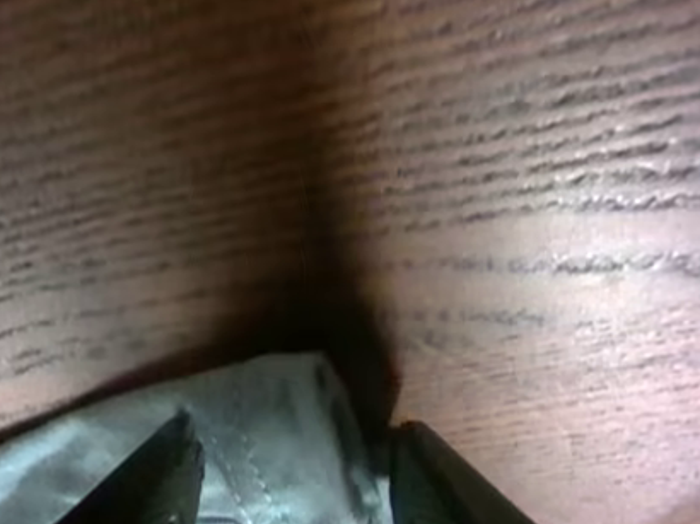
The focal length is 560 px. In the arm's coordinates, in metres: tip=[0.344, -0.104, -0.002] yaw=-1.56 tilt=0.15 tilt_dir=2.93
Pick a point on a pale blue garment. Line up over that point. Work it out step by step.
Pale blue garment: at (292, 499)
Spot straight below the gripper: (292, 447)
Gap right in the image ≈ 0.000 m
Gap up in the image ≈ -0.009 m
Image right, in the arm's axes = (cos(yaw), sin(yaw)) = (cos(-1.56), sin(-1.56)) = (0.011, -1.000)
Image up, in the arm's axes = (-sin(yaw), cos(yaw)) = (1.000, 0.011)
Move = gap right × image right + gap up × image up = 0.000 × (0.011, -1.000) + (-0.009) × (1.000, 0.011) = (-0.009, 0.000) m
Target = tip + move = (0.344, -0.104) + (-0.009, 0.000) = (0.335, -0.104) m
Length of the move = √((-0.009)² + 0.000²) = 0.009 m
Lined up before moving (within 0.02 m)? 0.009 < 0.02, so yes
